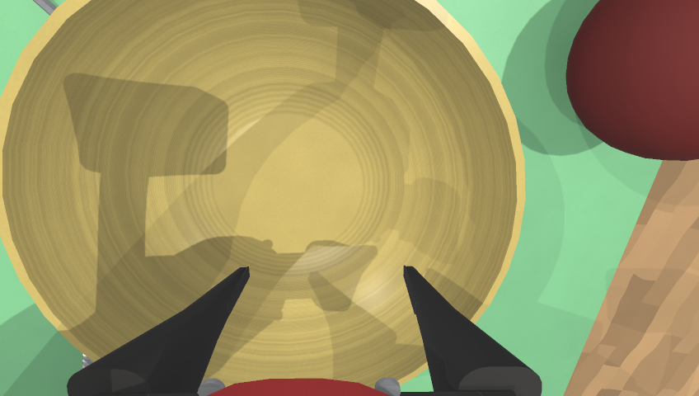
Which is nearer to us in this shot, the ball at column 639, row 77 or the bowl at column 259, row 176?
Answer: the ball
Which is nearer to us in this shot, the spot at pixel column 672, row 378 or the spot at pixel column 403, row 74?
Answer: the spot at pixel column 403, row 74
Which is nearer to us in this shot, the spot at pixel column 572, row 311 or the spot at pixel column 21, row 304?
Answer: the spot at pixel column 21, row 304
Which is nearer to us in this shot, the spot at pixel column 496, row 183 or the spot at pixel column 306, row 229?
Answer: the spot at pixel column 496, row 183
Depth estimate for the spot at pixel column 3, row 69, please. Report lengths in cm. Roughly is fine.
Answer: 14 centimetres
